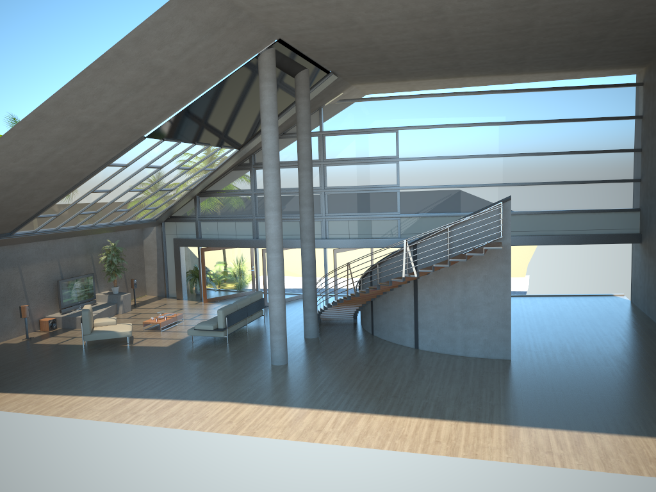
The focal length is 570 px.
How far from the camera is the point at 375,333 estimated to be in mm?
15000

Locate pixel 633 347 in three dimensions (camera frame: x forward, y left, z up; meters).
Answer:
(13.24, -7.13, -2.37)

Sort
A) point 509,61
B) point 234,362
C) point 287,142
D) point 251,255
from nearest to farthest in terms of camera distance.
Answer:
point 234,362 < point 509,61 < point 287,142 < point 251,255

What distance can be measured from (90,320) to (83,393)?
364cm

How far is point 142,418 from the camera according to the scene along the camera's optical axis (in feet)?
32.8

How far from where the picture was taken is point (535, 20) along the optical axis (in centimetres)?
1137

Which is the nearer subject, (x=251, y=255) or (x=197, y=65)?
(x=197, y=65)

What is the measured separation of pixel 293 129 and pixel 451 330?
9017 millimetres

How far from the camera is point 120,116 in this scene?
1153cm

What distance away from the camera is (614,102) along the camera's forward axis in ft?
55.6

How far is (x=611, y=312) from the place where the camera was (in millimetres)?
16740

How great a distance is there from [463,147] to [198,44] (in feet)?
31.8

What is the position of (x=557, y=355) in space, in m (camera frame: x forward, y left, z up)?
(12.80, -5.16, -2.48)

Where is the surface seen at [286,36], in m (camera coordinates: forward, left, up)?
(11.95, 0.88, 4.40)

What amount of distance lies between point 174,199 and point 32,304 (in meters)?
5.50

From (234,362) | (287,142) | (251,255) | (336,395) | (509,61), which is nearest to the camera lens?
(336,395)

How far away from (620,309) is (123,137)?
48.4 ft

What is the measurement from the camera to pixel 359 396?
10.7 m

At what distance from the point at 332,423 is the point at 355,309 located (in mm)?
6102

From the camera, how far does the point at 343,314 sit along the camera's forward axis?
16.3 meters

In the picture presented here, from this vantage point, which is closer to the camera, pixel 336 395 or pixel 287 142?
pixel 336 395

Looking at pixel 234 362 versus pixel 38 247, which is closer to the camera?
pixel 234 362

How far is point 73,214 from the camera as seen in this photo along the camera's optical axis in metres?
15.6
